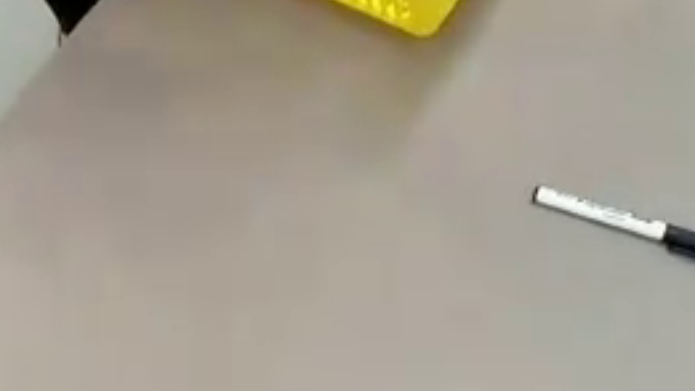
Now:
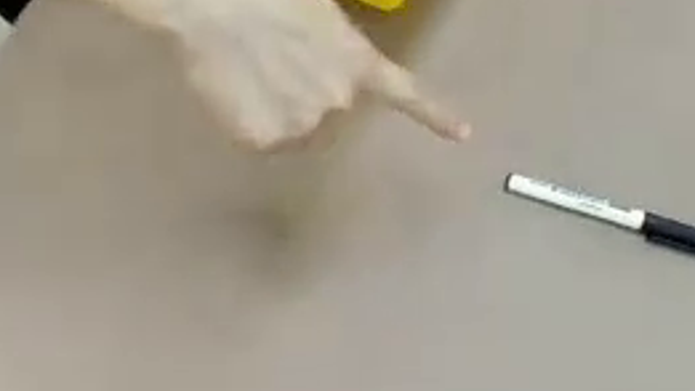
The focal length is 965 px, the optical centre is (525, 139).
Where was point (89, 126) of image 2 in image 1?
[132, 136]
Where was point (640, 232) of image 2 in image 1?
[662, 243]
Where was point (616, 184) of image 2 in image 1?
[639, 200]
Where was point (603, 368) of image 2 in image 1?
[625, 371]
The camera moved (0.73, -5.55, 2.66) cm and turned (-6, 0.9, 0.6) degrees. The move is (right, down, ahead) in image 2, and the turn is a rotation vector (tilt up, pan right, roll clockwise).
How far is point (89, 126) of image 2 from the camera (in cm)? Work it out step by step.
In image 1: (132, 136)
Lens distortion: too large to triangulate
Depth ≈ 58.9 cm
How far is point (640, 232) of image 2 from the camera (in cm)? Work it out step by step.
In image 1: (662, 243)
Lens distortion: small
Corrected for the turn = (662, 243) rotated by (6, -0.9, -0.6) degrees = (646, 140)
Shift in y = 140 - 232 = -92 px
Pixels from centre = 140 - 139 = 1 px
Depth = (focal length × move down - pixels from centre × move ahead) / shift = (965 × (-5.55) - 1 × 2.66) / (-92) = (-5355.75 - 2.66) / (-92) = -5358.41 / (-92) = 58.2 cm
